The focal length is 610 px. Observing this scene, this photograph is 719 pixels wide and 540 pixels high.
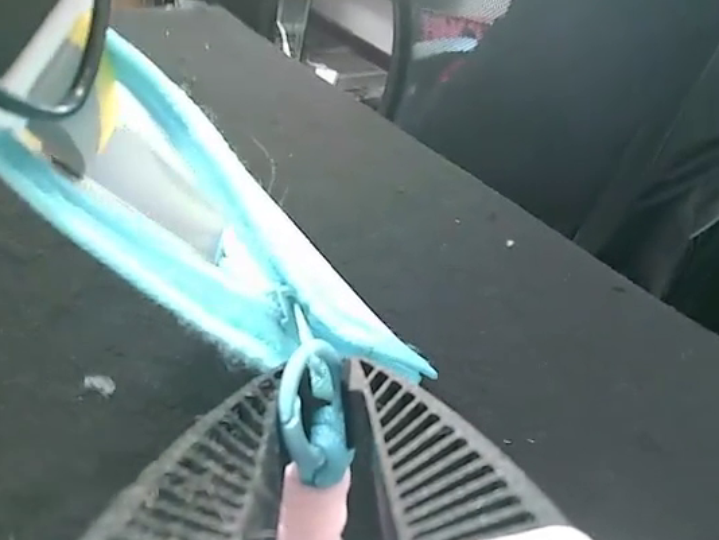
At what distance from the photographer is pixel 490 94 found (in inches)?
26.99

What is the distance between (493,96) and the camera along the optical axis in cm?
68.5

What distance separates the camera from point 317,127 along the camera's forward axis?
53.2cm

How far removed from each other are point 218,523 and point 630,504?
268mm

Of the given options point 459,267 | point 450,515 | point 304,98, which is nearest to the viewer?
point 450,515

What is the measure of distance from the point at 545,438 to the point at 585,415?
34 mm

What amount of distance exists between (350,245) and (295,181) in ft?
0.27

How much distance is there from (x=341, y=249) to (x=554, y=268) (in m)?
0.16

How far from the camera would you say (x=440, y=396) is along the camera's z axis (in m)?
0.32

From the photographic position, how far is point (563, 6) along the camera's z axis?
600 mm

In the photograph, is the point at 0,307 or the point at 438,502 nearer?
the point at 438,502

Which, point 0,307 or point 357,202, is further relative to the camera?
point 357,202

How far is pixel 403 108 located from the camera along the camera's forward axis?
2.550 ft

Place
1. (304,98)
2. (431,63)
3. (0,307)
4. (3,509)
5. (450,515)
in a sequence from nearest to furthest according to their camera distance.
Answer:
(450,515)
(3,509)
(0,307)
(304,98)
(431,63)

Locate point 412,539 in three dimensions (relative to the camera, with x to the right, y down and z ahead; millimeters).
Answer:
(8, 38, 87)

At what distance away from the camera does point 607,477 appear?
1.004 ft

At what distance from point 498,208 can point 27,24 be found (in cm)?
40.3

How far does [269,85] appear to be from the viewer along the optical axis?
0.58m

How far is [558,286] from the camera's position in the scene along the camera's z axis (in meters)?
0.43

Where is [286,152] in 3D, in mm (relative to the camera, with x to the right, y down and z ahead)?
(-58, -93, 486)

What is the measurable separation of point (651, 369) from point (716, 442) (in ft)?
0.18

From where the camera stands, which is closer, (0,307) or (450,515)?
(450,515)

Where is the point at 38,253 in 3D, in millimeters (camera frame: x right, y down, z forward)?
(-177, -9, 341)
